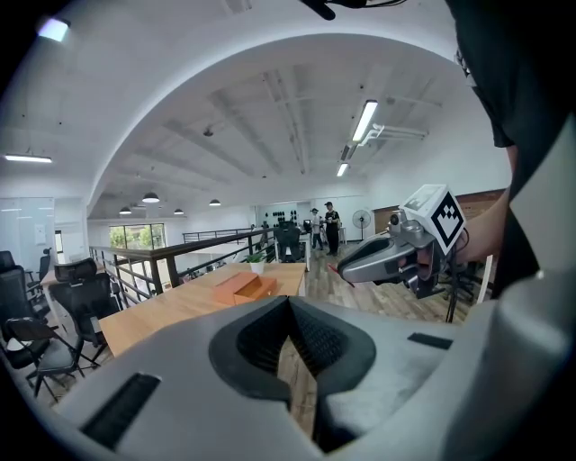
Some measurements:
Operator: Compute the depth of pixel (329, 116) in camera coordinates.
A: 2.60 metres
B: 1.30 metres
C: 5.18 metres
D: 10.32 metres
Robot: A
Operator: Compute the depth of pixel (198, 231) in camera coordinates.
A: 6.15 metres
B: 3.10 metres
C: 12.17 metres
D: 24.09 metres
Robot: A
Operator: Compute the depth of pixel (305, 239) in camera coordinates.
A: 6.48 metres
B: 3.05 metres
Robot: B
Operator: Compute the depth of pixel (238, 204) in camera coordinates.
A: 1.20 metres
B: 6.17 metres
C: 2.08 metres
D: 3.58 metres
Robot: B
